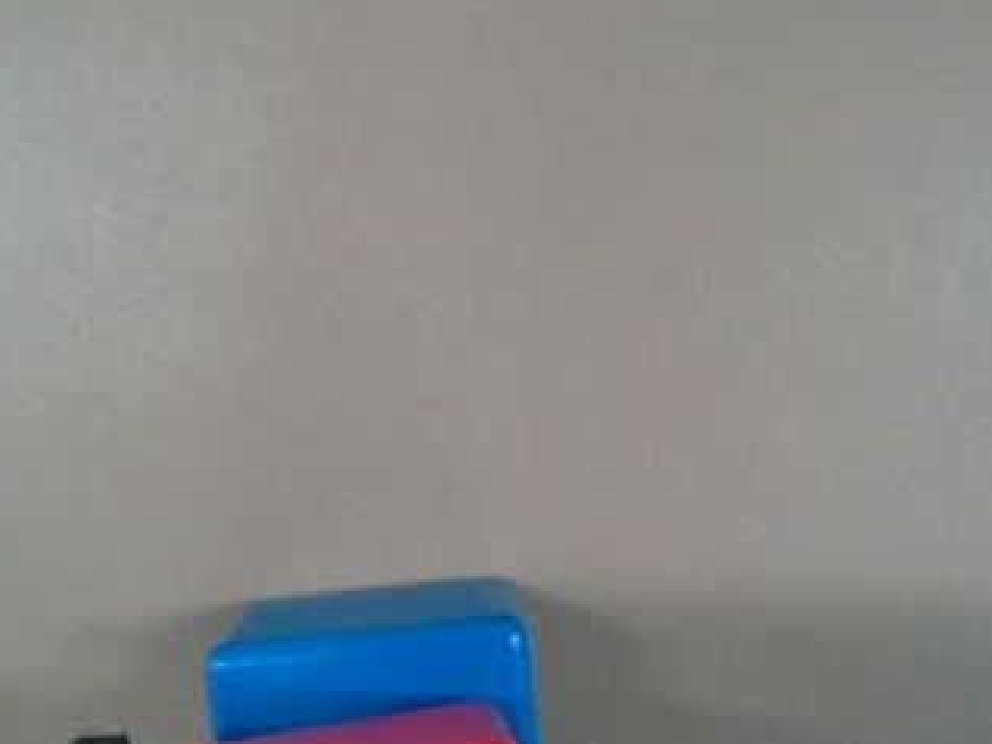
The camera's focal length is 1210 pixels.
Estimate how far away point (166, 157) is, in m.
0.232
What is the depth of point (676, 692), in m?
0.229
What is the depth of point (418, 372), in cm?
23.1
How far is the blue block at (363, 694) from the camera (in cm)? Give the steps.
Actual size ≈ 4.9 cm
Endpoints: (209, 694), (533, 694)
Apparent size = 533 - 209 = 324 px
Depth = focal length × actual size / apparent size = 1210 × 4.9 / 324 = 18.3 cm
